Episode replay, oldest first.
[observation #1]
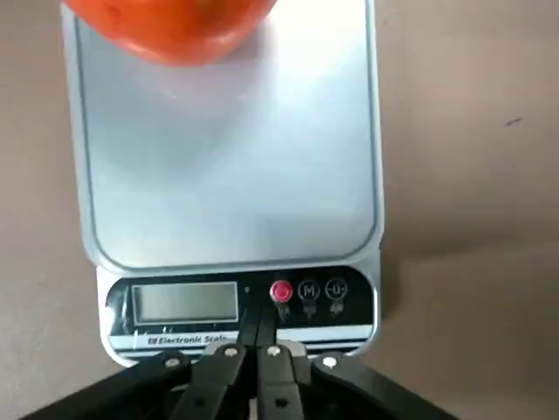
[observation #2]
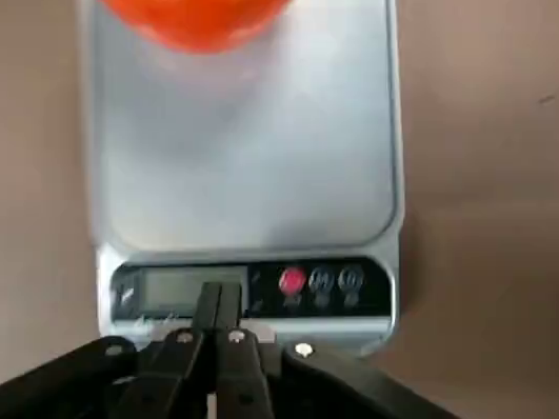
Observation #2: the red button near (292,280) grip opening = 13 mm.
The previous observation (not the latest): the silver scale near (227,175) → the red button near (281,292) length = 69 mm.
